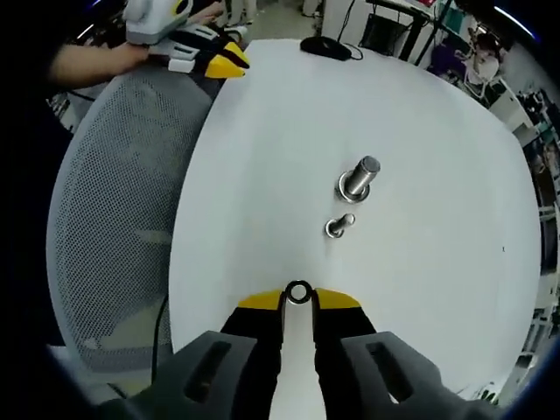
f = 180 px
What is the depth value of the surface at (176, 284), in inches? Close to 7 in.
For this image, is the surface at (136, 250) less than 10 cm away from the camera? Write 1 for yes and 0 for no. 0
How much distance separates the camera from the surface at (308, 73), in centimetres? 27 cm from the camera.
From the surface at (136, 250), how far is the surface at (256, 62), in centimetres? 38 cm
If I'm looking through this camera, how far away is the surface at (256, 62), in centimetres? The camera is 28 cm from the surface at (256, 62).
